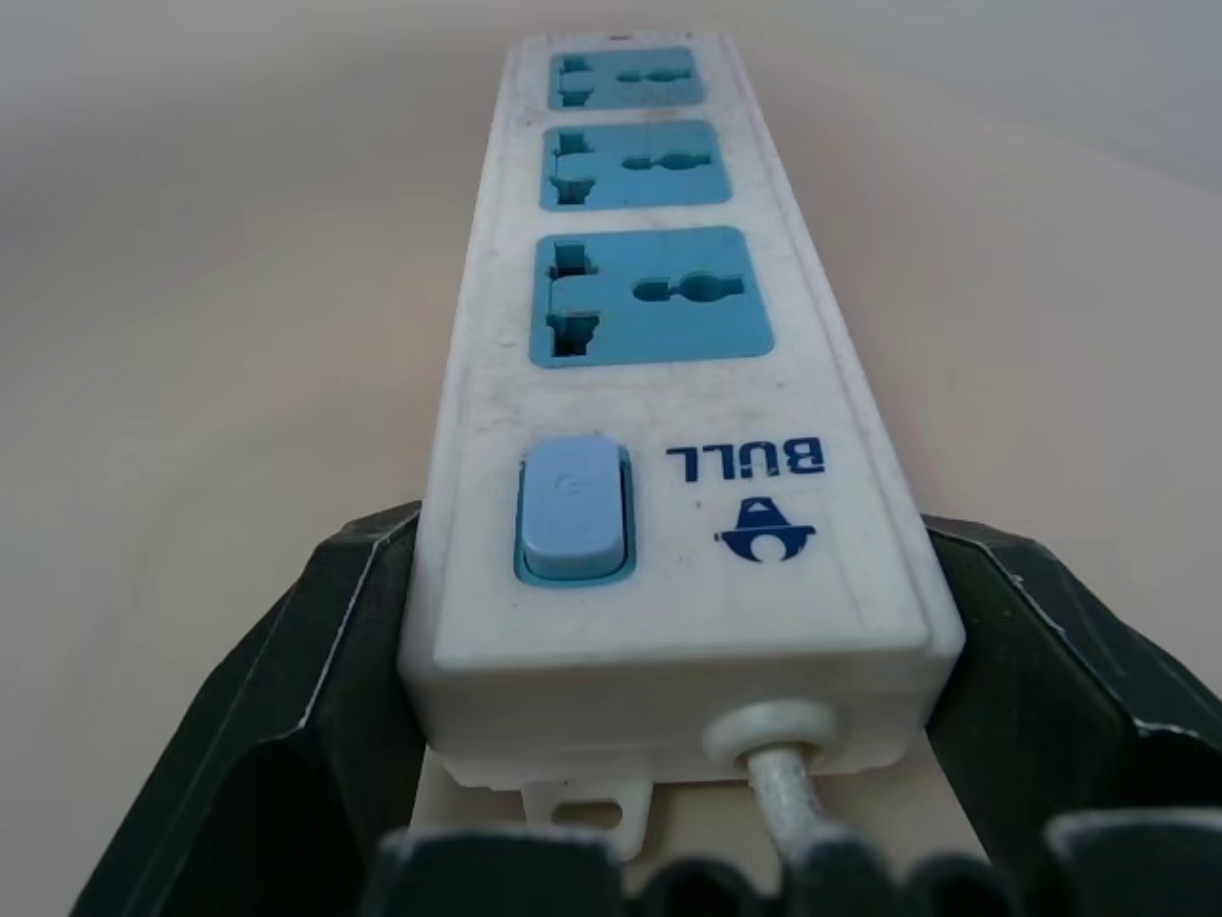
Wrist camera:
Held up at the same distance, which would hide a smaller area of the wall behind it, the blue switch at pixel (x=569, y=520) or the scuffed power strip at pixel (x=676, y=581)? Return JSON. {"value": "the blue switch"}
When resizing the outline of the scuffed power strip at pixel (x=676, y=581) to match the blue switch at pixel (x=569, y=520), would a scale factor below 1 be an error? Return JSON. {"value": "no"}
